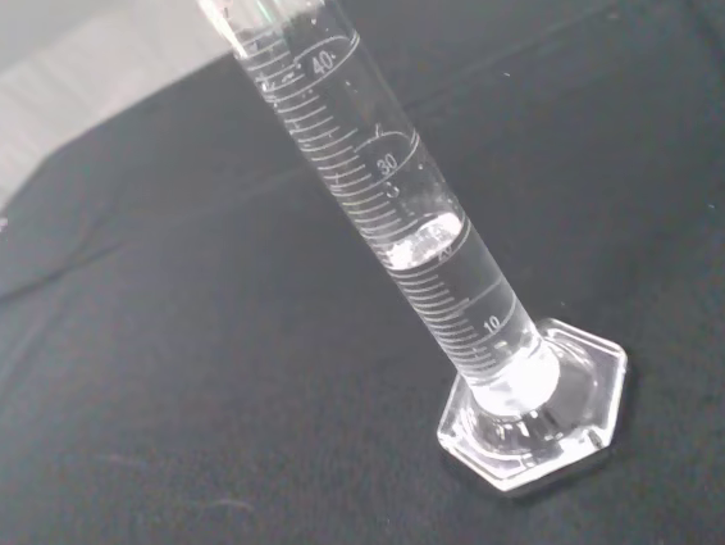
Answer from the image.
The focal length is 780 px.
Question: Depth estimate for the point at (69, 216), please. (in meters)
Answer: ~0.680 m.

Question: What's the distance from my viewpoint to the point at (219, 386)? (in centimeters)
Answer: ~35.4 cm.

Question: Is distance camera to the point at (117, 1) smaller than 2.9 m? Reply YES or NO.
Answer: YES.

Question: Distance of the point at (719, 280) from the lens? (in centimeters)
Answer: ~24.4 cm.

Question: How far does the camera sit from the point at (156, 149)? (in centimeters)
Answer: ~68.8 cm.

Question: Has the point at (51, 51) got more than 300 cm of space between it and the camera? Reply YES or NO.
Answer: NO.

